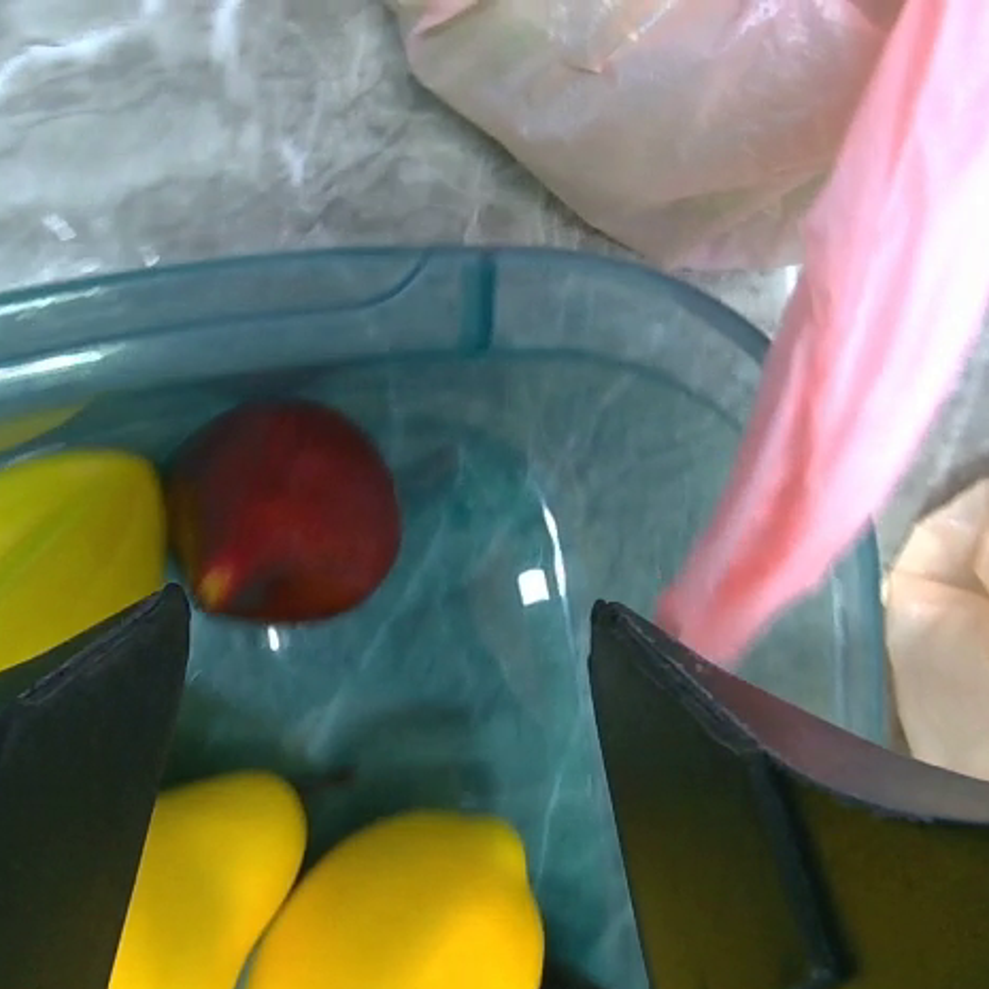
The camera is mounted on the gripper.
Follow the gripper's pointing line: does it get within 3 centimeters of the yellow pear-shaped fruit @ (47,543)? True or false?
False.

After going 4 centimeters forward, am I still short of the yellow pear-shaped fruit @ (47,543)? True or false?
False.

